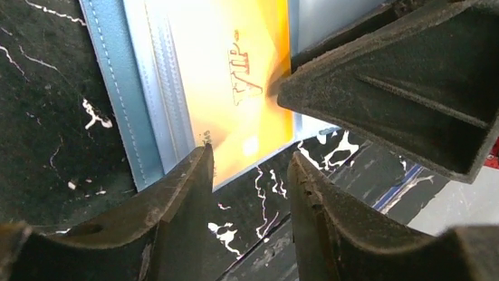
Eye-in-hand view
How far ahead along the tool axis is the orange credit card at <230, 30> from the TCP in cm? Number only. 4.1
